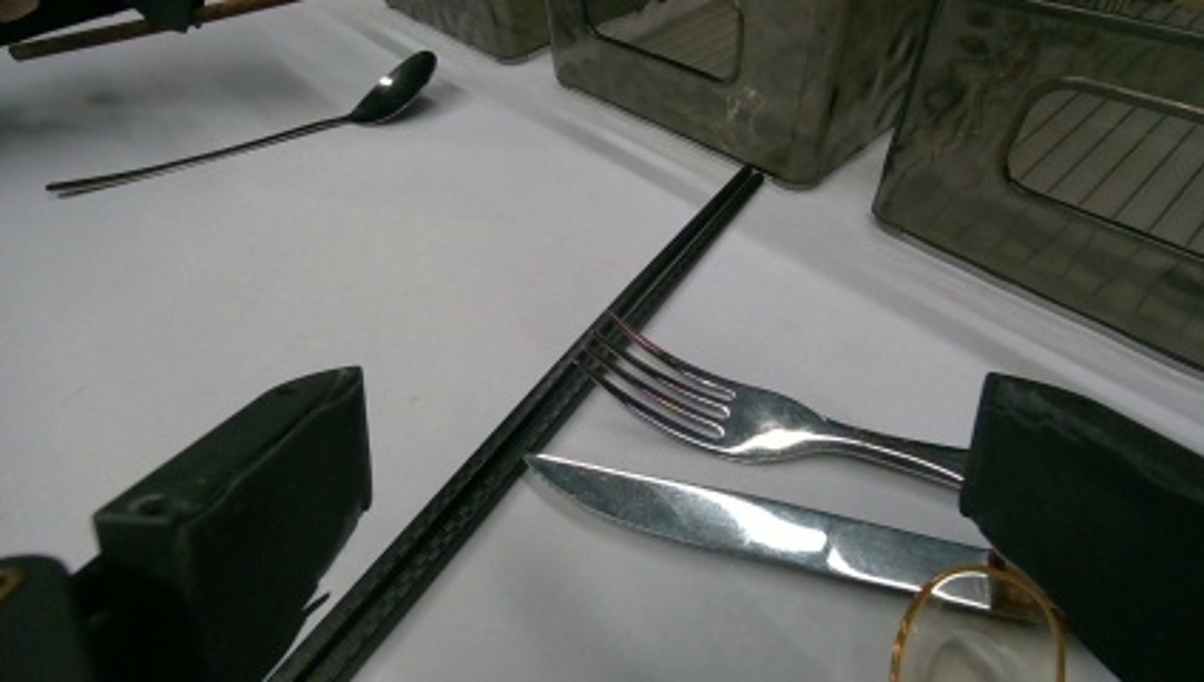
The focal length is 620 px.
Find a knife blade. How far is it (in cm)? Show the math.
Pixel: (717, 518)
Endpoints: (547, 481), (943, 569)
Span in pixels = √((943 − 547)² + (569 − 481)²) = 406 px
Physical span ≈ 9.2 cm
Distance = focal length × physical span / span in pixels = 620 × 9.2 / 406 = 14.0 cm
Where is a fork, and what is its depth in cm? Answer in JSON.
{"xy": [751, 424], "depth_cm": 16.2}
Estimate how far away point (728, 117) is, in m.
0.232
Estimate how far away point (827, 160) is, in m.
0.225
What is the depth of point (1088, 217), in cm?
16.0
